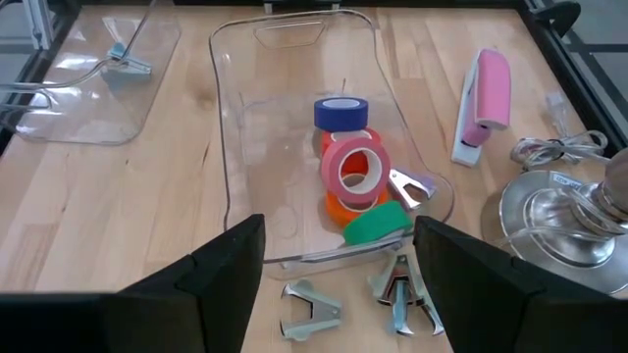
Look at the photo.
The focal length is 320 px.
the pink stapler horizontal offset from tool tip: right: 171 mm
the plain pink roll horizontal offset from tool tip: right: 36 mm
end effector to the plain pink roll axial: 174 mm
hand-cam up/down offset from the gripper's centerline to the pink stapler: up: 11 mm
